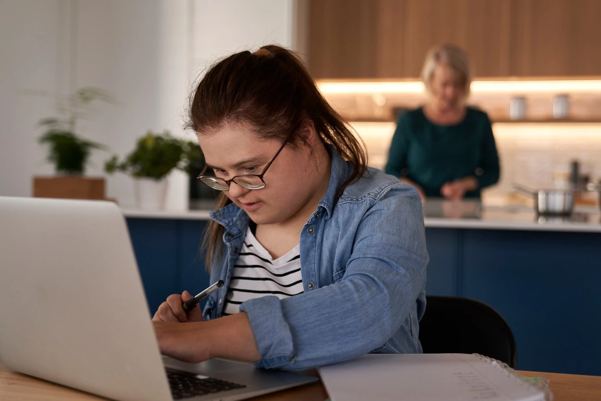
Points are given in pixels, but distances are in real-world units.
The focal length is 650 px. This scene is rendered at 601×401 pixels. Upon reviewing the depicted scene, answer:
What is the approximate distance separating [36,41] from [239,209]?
376cm

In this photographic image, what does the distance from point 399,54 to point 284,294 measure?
149 inches

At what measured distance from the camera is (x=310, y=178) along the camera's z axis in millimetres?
1117

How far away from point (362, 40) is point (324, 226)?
3.82 metres

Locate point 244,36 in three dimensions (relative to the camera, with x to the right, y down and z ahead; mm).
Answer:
(-392, -1145, 4520)

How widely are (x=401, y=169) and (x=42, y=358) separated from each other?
2680 millimetres

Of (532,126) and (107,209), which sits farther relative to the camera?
(532,126)

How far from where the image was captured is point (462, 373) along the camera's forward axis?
30.3 inches

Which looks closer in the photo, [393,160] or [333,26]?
[393,160]

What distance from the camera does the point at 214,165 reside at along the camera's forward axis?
3.42ft

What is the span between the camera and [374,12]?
185 inches

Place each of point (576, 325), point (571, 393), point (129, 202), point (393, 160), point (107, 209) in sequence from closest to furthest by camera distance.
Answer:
point (107, 209) < point (571, 393) < point (576, 325) < point (393, 160) < point (129, 202)

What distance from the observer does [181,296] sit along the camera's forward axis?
1074mm

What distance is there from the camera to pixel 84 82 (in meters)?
4.80

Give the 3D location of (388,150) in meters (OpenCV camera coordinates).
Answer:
(0.44, -0.25, 3.26)

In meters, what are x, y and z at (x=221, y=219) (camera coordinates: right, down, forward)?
(-0.15, 0.04, 1.26)

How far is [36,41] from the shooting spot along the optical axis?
4.44 meters

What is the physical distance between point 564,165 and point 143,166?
331cm

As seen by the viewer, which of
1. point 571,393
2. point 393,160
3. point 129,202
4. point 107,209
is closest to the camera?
point 107,209

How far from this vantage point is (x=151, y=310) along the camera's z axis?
2.79 metres

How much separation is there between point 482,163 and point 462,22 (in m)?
1.63

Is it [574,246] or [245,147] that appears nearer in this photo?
[245,147]

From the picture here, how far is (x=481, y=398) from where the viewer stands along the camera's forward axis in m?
0.68
